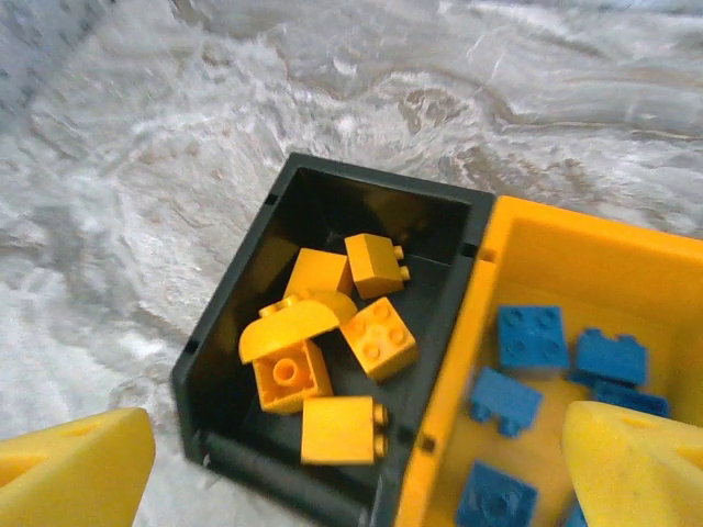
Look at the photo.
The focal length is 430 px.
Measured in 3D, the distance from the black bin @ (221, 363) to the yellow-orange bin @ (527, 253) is 17.4cm.
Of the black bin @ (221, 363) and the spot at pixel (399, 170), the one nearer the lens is the black bin @ (221, 363).
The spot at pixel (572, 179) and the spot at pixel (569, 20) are 16.4cm apart.
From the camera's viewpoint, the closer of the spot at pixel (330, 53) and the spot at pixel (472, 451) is the spot at pixel (472, 451).
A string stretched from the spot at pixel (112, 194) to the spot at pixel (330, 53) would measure 23.8cm.
